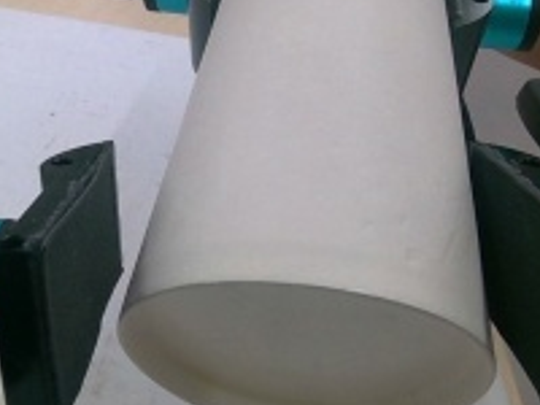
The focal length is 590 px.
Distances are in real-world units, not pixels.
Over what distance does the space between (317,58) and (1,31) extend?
0.419 metres

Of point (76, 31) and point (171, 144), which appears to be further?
point (76, 31)

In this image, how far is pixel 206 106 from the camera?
9.9cm

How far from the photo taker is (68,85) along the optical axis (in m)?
0.391

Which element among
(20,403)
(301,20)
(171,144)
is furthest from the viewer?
(171,144)

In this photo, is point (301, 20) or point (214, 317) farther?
point (301, 20)

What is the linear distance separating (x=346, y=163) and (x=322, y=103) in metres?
0.012

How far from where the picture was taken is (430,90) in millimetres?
99

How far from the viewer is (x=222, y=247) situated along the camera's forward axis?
0.077 m

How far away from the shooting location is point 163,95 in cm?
39.8

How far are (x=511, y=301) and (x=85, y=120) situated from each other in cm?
31.6

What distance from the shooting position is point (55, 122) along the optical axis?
0.352 m

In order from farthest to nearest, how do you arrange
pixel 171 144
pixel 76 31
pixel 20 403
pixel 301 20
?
pixel 76 31 > pixel 171 144 > pixel 301 20 > pixel 20 403

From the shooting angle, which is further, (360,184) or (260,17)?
(260,17)

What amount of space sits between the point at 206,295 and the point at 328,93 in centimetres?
3.7

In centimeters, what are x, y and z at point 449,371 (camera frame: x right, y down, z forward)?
(2.5, 2.3, 8.4)

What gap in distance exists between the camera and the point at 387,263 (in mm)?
77

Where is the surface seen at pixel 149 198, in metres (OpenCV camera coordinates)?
(-0.065, -0.002, 0.311)

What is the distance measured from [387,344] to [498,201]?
1.22 inches

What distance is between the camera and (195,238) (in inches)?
3.14

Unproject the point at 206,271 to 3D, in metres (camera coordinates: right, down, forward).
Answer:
(-0.008, 0.009, 0.076)

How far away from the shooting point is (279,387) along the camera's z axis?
3.57 inches

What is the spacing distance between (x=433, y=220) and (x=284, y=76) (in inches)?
1.27
